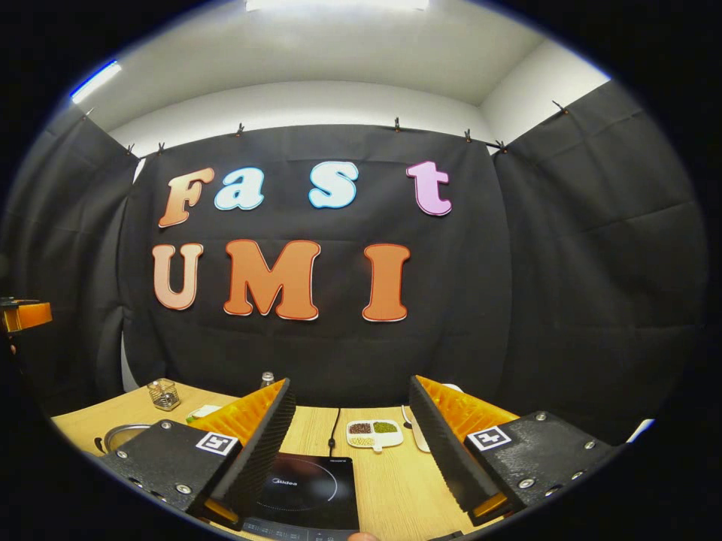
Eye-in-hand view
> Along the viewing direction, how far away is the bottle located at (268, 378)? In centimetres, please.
About 54.1 centimetres.
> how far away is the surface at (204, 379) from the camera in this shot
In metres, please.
Depth: 0.720 metres.
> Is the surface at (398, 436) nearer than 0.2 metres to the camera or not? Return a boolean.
False
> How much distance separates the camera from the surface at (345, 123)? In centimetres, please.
About 108.9 centimetres.
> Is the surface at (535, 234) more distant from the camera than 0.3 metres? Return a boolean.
True
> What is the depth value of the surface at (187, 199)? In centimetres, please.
Somewhere near 80.7 centimetres.
